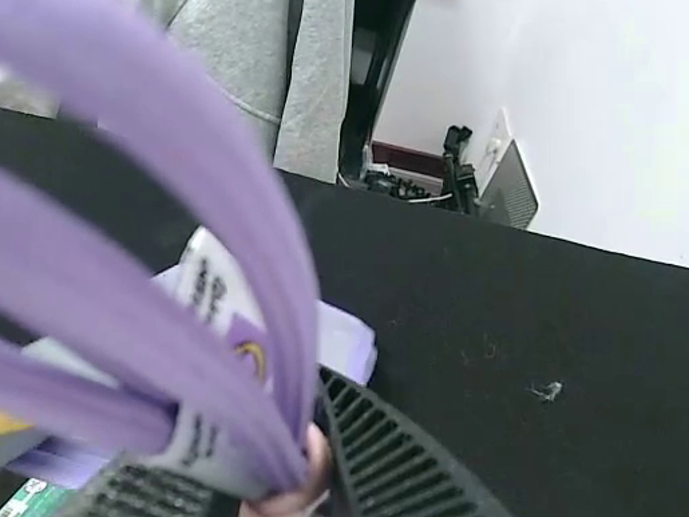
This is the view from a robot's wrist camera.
Work out how far the point at 428,36 is from the camera's viewpoint. Give it in m. Tell me briefly. -> 1.870 metres, roughly.
Looking at this photo, is the point at 579,102 or the point at 360,461 farther from where the picture was taken? Answer in a sentence. -> It would be the point at 579,102.
Camera-to-point at 628,385 range, in m? Answer in a sentence. -> That's 0.413 metres.
